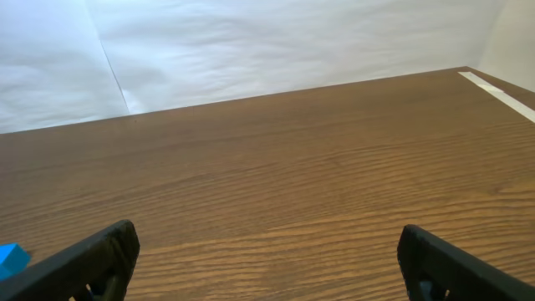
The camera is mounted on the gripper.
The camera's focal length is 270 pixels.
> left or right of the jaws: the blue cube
left
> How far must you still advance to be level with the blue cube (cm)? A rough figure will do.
approx. 9 cm
